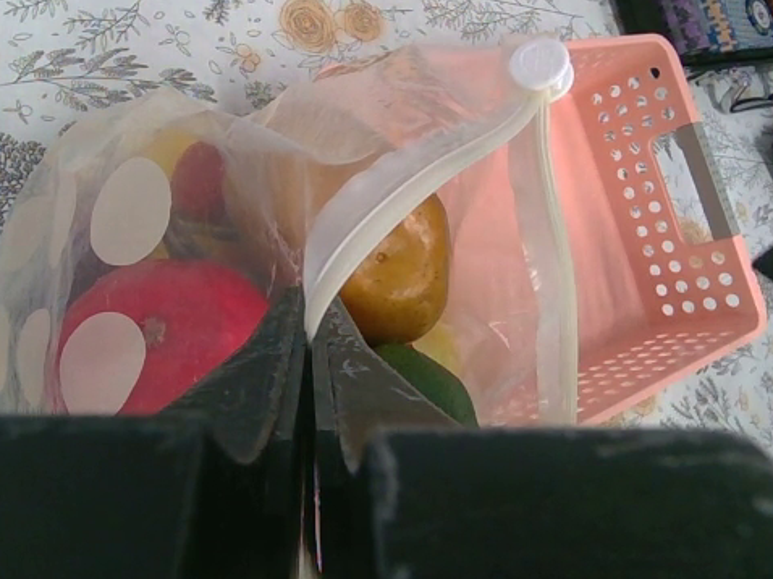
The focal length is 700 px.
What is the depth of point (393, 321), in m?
0.22
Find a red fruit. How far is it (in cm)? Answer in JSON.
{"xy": [198, 175], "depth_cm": 22.1}
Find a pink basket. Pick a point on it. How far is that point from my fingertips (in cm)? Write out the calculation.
Where the fingertips would meet: at (308, 302), depth ≈ 14.9 cm
Pink basket: at (670, 296), depth ≈ 49.4 cm
Ahead = object depth − fingertip depth = 49.4 − 14.9 = 34.5 cm
Right of the fingertips ≈ 25.3 cm
Down from the fingertips ≈ 4.0 cm
Total distance = √(ahead² + right² + down²) = √(34.5² + 25.3² + 4.0²) = 43.0 cm
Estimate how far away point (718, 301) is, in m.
0.47
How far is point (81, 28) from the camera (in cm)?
36.7
